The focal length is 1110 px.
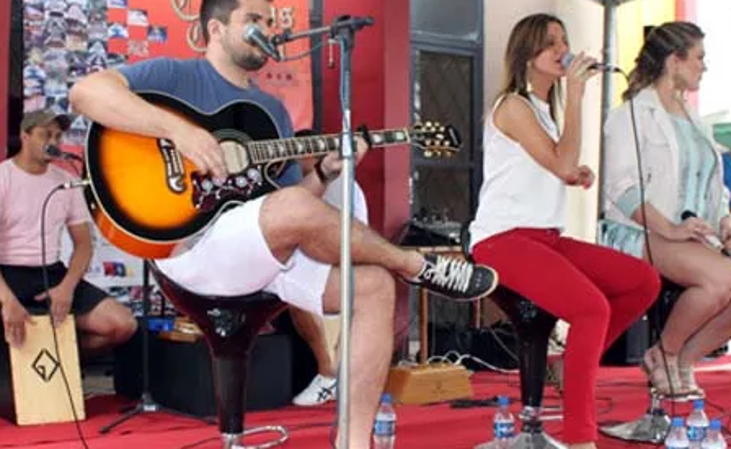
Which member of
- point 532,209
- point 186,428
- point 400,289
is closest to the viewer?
point 532,209

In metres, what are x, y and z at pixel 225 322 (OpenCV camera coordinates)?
(-0.38, 0.27, 3.06)

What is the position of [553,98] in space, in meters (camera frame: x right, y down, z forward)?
(0.66, -0.44, 3.87)

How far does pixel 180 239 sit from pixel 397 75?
4.23 meters

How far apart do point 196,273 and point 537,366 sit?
1.33 meters

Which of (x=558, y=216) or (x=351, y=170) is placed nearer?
(x=351, y=170)

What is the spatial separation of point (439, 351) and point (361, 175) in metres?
1.24

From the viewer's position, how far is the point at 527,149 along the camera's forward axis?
3573 mm

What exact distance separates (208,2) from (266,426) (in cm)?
179

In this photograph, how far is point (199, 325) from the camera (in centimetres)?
311

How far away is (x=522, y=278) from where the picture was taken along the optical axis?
11.4 feet

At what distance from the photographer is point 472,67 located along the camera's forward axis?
798 centimetres

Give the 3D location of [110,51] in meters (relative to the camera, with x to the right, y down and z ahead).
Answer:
(-1.41, -0.96, 6.15)

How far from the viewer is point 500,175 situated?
3.66 metres

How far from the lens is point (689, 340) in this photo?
4.41m

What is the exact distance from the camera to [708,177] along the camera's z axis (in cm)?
423

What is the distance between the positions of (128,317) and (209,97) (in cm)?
214

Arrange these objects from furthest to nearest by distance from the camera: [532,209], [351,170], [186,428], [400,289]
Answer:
[400,289]
[186,428]
[532,209]
[351,170]

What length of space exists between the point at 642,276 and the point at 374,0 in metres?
3.74

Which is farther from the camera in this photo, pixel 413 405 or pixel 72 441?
pixel 413 405

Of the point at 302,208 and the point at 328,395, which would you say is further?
the point at 328,395

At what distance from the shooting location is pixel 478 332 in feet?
20.8

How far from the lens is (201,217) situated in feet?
9.52
